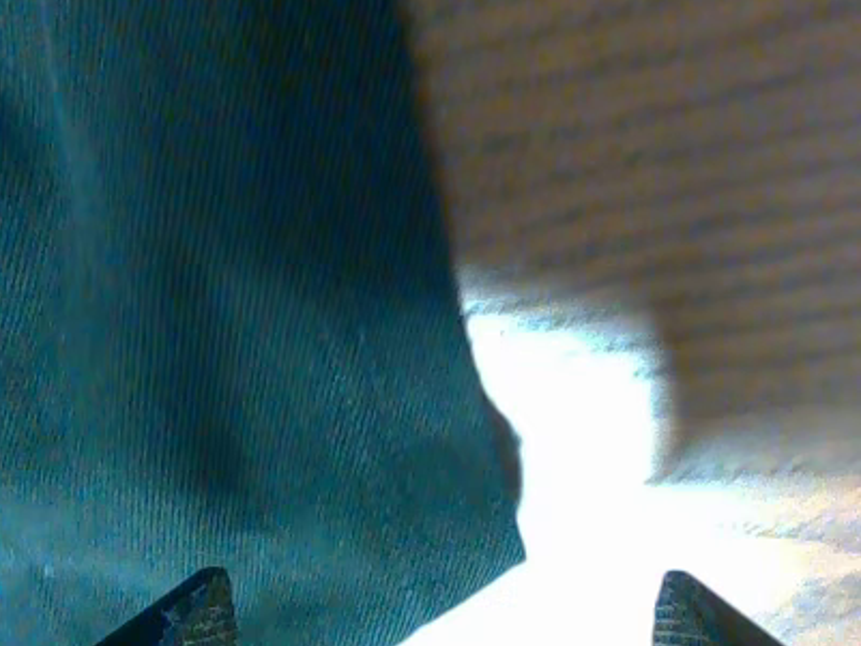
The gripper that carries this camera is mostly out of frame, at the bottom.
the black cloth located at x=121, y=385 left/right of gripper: left
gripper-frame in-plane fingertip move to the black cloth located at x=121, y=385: left by 0.050 m, up by 0.025 m
